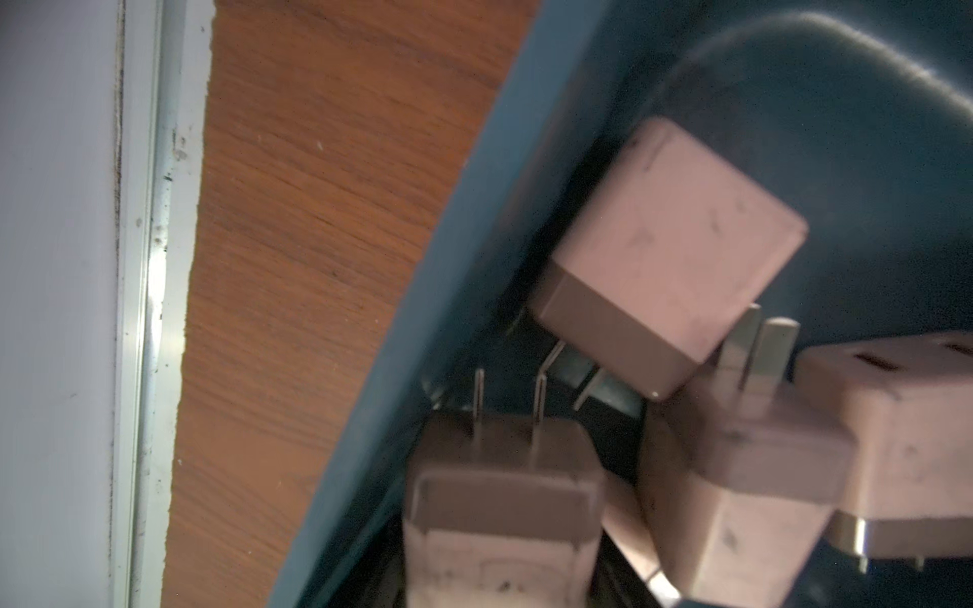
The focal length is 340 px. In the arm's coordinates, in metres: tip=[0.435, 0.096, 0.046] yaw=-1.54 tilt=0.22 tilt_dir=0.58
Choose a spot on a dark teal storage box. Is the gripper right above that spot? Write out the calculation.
Dark teal storage box: at (826, 93)
Spot straight below the gripper: (495, 442)
Offset right in the picture ≈ 0.079 m
Offset up in the picture ≈ 0.100 m
Picture right, in the arm's axes = (cos(yaw), sin(yaw)) = (cos(-1.54), sin(-1.54)) = (0.031, -1.000)
Picture up, in the arm's axes = (-sin(yaw), cos(yaw)) = (1.000, 0.031)
Move = offset right × picture right + offset up × picture up = 0.079 × (0.031, -1.000) + 0.100 × (1.000, 0.031) = (0.102, -0.076) m
Goal = tip + move = (0.435, 0.096) + (0.102, -0.076) = (0.537, 0.020) m
Length of the move = √(0.102² + (-0.076)²) = 0.127 m
Lined up (within 0.02 m)? 0.127 ≥ 0.02, so no
